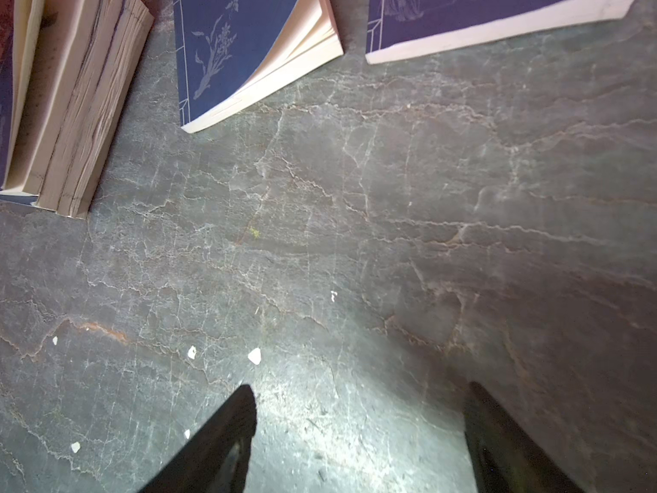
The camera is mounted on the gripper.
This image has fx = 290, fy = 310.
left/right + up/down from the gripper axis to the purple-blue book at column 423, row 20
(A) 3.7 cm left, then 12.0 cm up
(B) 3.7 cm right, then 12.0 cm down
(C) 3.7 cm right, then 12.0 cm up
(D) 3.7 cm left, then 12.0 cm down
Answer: (C) 3.7 cm right, then 12.0 cm up
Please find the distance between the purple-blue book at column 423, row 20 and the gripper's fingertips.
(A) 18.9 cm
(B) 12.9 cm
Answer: (A) 18.9 cm
